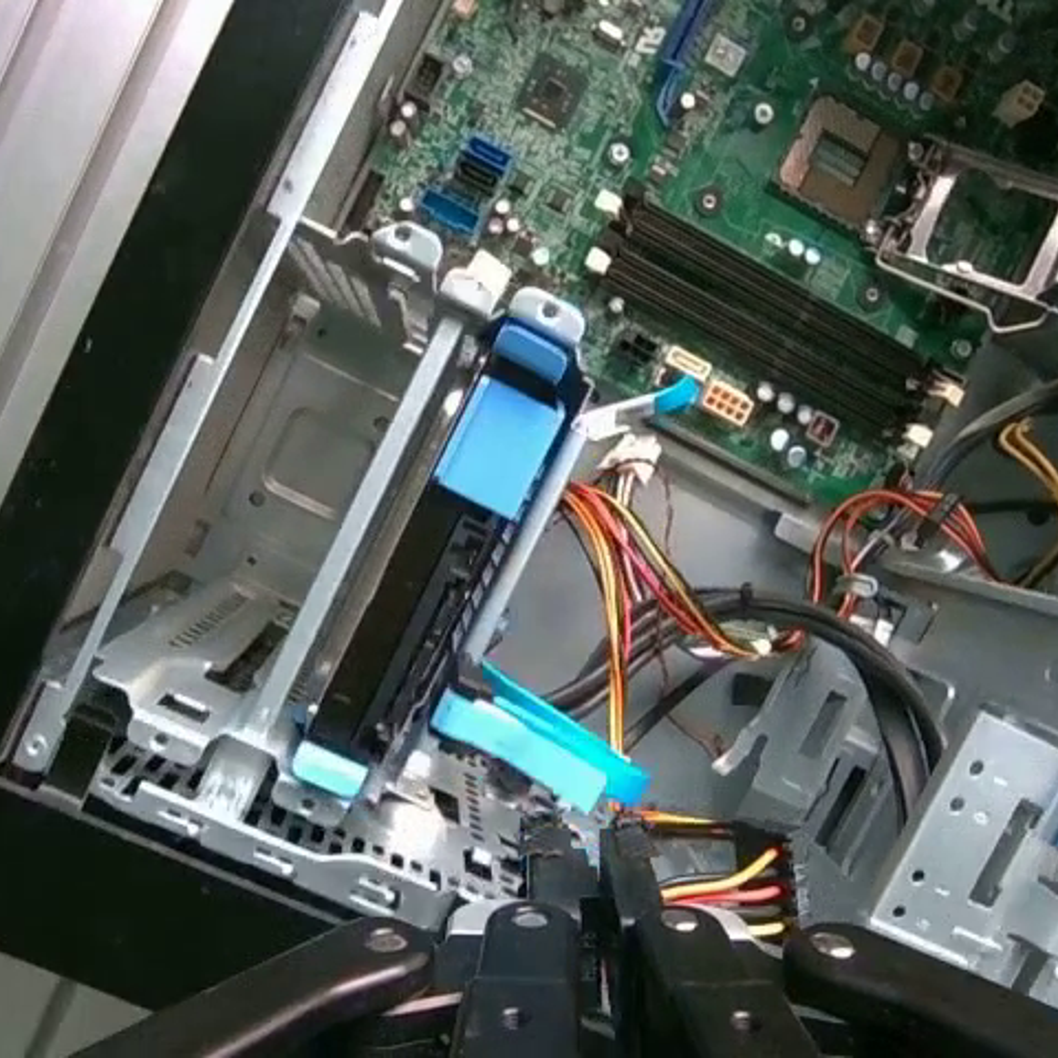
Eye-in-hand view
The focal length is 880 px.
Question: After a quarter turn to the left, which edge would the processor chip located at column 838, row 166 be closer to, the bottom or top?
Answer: top

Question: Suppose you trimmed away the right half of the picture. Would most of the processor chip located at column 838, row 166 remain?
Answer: no

